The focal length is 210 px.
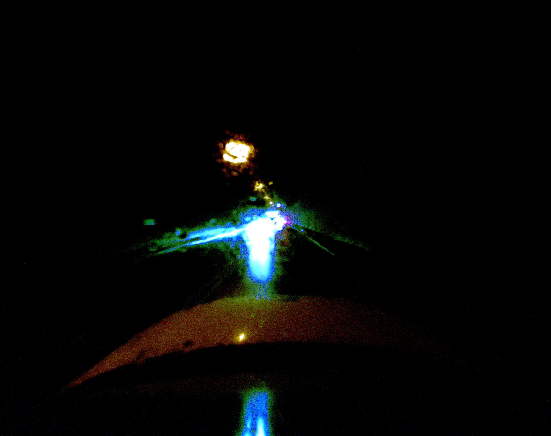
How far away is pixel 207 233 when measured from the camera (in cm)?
1853

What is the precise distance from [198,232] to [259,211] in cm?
5590

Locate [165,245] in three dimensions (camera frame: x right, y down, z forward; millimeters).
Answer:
(-6345, 1594, 11474)

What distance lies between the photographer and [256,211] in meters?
71.9

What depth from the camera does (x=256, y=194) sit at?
30.6 meters

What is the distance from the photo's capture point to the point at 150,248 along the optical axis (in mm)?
10376

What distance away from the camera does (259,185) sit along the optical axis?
70.3ft

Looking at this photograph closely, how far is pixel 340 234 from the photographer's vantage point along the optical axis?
1183 cm

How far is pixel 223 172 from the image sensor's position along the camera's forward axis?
1519 centimetres

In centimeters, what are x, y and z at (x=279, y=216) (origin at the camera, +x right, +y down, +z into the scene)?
(2, -2, 2873)

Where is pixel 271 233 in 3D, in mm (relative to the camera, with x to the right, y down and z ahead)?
(-1098, 2256, 28675)

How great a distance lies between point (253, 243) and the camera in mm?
12303

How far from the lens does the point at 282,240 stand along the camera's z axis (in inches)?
1128

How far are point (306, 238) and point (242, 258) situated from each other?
794 centimetres

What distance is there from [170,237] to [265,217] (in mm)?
21293
